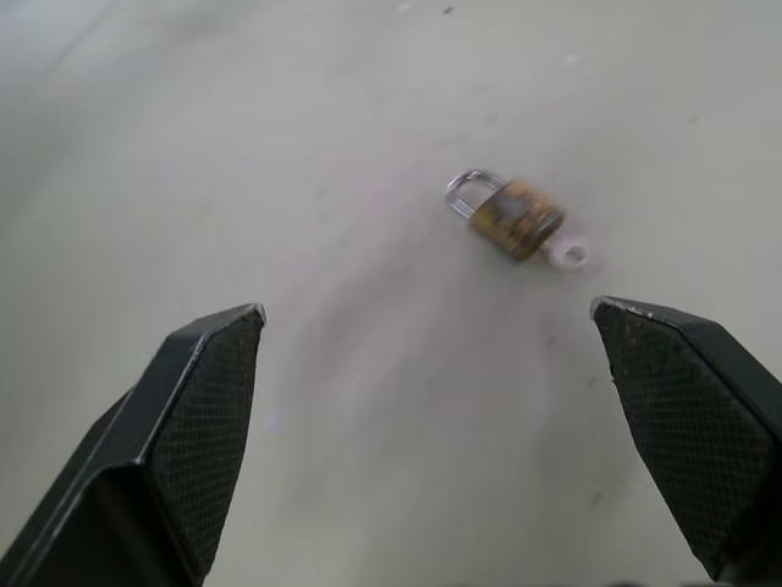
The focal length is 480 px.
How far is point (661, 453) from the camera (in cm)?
7.7
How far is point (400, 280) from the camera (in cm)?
14.4
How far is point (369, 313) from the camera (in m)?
0.140
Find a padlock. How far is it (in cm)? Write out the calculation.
Location: (519, 219)
Edge pixels: (501, 247), (539, 193)
Span in the image = sqrt((539 - 501)^2 + (247 - 193)^2) = 66 px
Actual span ≈ 1.8 cm
Distance = focal length * actual span / span in the image = 480 * 1.8 / 66 = 13.1 cm
